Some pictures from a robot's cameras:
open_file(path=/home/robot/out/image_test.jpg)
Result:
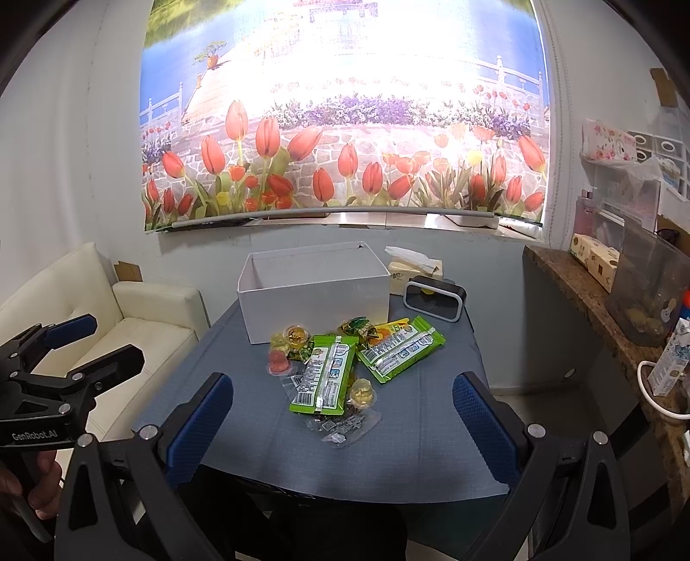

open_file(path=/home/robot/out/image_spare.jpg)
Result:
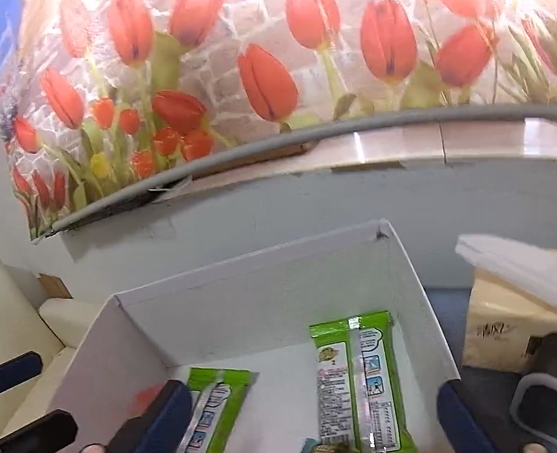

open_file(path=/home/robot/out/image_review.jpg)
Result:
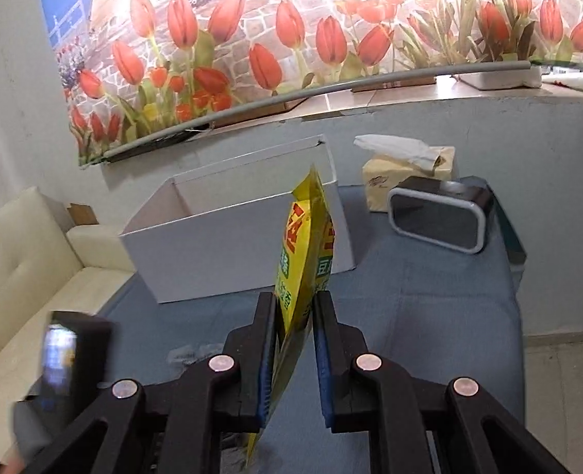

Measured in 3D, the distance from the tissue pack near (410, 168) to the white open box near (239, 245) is 24.9 cm.
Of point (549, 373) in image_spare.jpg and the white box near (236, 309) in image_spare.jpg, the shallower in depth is point (549, 373) in image_spare.jpg.
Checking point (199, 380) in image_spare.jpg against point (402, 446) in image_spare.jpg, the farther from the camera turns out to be point (199, 380) in image_spare.jpg.
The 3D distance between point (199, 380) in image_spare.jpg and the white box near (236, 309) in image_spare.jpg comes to 9.0 cm.
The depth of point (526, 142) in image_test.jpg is 56.4 cm.
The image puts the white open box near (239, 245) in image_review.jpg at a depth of 36.7 cm.
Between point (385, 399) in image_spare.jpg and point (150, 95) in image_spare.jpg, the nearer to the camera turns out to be point (385, 399) in image_spare.jpg.
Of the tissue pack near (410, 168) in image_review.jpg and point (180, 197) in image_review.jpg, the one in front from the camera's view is the tissue pack near (410, 168) in image_review.jpg.
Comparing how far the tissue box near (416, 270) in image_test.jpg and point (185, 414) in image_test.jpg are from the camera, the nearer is point (185, 414) in image_test.jpg.
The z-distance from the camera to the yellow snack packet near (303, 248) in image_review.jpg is 9.6 cm.
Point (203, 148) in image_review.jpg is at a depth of 76.8 cm.
